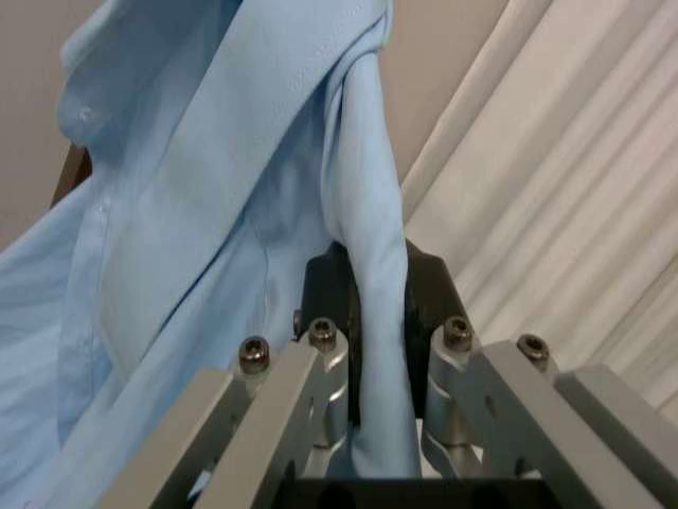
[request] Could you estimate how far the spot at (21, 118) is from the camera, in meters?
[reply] 0.332 m
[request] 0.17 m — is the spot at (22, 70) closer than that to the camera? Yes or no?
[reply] no
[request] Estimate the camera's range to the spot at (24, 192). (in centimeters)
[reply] 36.0 cm
